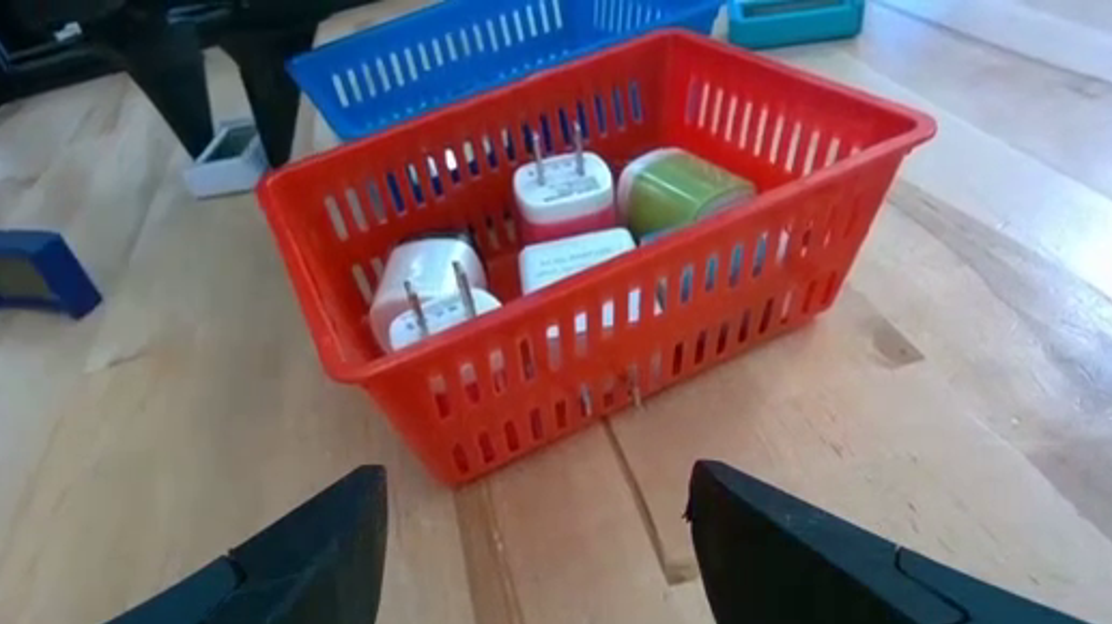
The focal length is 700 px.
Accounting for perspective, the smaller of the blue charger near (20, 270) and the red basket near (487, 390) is the blue charger.
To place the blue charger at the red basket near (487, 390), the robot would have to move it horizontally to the right in the image.
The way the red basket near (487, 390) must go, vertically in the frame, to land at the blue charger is up.
